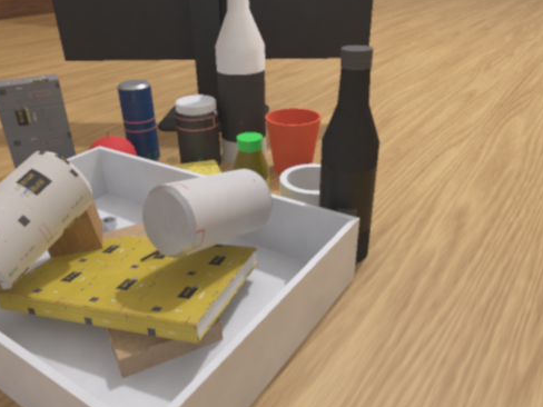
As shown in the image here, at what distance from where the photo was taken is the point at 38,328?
1.461 feet

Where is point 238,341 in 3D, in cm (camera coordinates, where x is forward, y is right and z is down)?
(33.0, -2.3, 9.8)

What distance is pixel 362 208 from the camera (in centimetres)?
50.7

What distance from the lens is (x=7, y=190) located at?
414 mm

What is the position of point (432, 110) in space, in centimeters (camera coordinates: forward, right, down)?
(103.6, 34.6, -20.0)

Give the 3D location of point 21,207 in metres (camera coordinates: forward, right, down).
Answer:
(0.409, -0.221, 0.003)

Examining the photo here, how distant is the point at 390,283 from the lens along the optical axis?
1.669 ft

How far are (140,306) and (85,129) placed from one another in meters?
0.68

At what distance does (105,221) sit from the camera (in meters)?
0.61

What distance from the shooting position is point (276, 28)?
91.6 centimetres

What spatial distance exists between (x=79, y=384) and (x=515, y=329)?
1.294 ft

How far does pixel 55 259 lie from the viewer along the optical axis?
49.9cm

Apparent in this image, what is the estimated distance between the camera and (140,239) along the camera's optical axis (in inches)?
21.18

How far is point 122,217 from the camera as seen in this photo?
2.085ft
